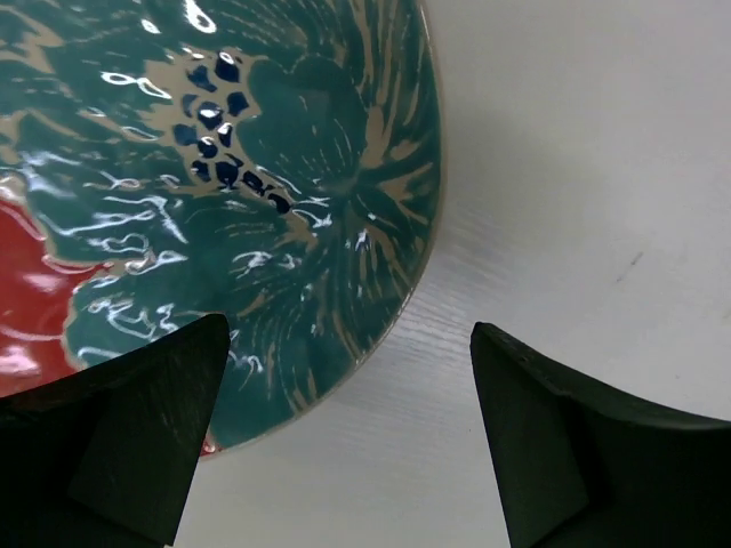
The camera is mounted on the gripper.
Is point 612,251 or is point 473,506 the farther one from the camera?
I think point 473,506.
Which one's further back, point 35,233 or point 238,411?
Point 238,411 is deeper.
Tell me how much more distant point 234,412 is than point 599,24.
Point 234,412 is farther by 2.6 cm.
Give the 3D distance separating point 238,411 and point 626,378.
My estimate is 17.8 cm.
Give me the depth of point 626,378.
Looks like 21.2 cm.
Determine the distance from point 599,24 to point 473,506.
It's about 23.2 cm.
